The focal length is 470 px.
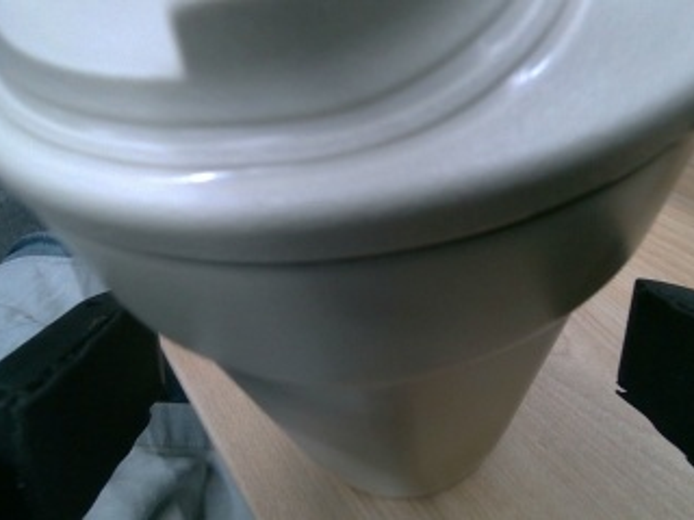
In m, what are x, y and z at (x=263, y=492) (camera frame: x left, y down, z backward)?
(0.027, 0.076, -0.153)

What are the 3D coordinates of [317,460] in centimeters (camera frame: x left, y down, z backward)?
(0.9, 6.3, -14.6)

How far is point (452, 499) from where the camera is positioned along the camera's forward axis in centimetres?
14.4

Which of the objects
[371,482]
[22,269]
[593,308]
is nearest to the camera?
[371,482]

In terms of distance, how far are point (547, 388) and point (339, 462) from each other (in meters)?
0.077

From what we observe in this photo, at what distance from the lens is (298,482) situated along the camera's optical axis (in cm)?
15.3

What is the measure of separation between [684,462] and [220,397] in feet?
0.504

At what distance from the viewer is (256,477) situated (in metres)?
0.156

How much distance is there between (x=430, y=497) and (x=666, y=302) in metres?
0.101

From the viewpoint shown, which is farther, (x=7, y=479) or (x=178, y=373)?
(x=178, y=373)

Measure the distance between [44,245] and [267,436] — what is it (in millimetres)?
291

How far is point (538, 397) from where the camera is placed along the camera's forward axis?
16.0 cm

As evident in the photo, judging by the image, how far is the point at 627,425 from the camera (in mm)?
150

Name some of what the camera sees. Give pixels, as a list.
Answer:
- lidded cup [356,326]

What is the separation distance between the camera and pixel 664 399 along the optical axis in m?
0.076

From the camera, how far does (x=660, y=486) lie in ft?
0.454

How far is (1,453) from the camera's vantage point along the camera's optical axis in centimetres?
5.4
